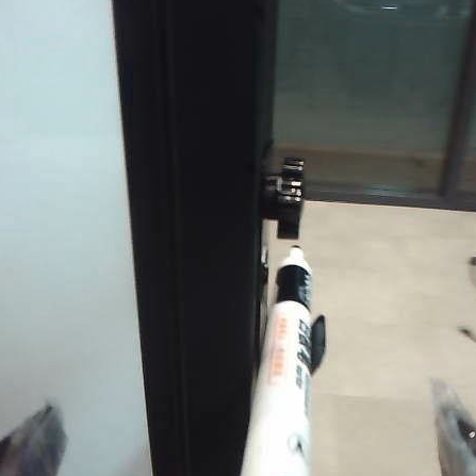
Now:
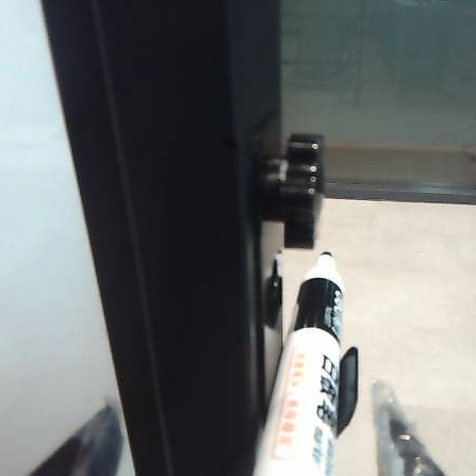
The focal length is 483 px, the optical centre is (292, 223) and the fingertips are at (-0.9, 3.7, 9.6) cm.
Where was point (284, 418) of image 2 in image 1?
[275, 359]
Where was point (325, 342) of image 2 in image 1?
[300, 311]
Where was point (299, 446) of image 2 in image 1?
[287, 376]
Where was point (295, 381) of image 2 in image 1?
[281, 336]
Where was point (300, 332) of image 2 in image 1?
[281, 304]
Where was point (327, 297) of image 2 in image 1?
[299, 279]
